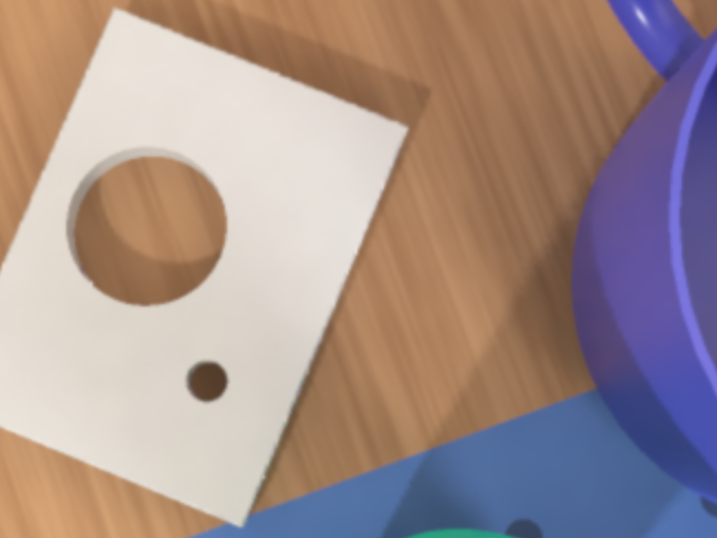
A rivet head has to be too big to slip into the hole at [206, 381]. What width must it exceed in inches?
around 0.3 in
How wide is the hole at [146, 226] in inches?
around 1.2 in
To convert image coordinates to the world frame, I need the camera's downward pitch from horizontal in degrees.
around 83°
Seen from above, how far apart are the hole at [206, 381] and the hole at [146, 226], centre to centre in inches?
around 1.3 in
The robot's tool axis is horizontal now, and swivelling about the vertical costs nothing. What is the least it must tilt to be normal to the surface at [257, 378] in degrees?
around 90°
